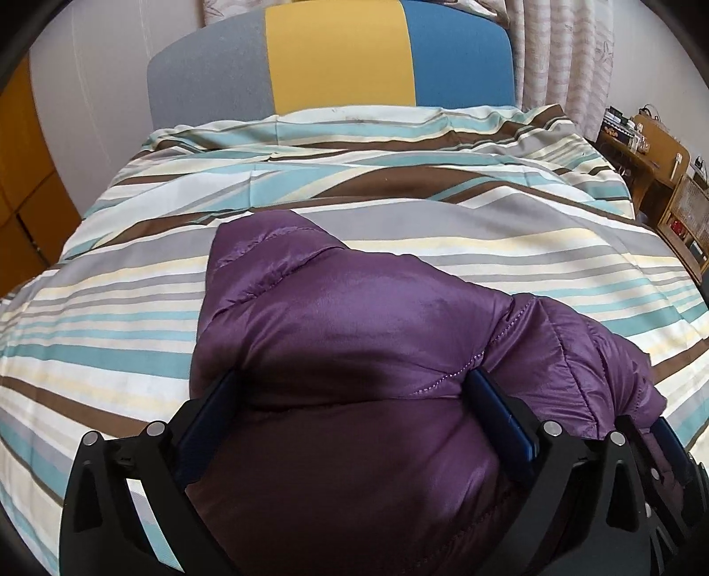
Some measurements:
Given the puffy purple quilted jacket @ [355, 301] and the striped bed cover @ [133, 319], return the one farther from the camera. the striped bed cover
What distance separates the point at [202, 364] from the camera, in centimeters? 10.3 centimeters
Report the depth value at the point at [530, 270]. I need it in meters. 0.179 meters
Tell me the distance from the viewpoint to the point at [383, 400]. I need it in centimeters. 10.0 centimeters
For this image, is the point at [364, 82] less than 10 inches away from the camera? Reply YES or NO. NO
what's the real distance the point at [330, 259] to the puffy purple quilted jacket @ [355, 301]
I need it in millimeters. 21 millimeters
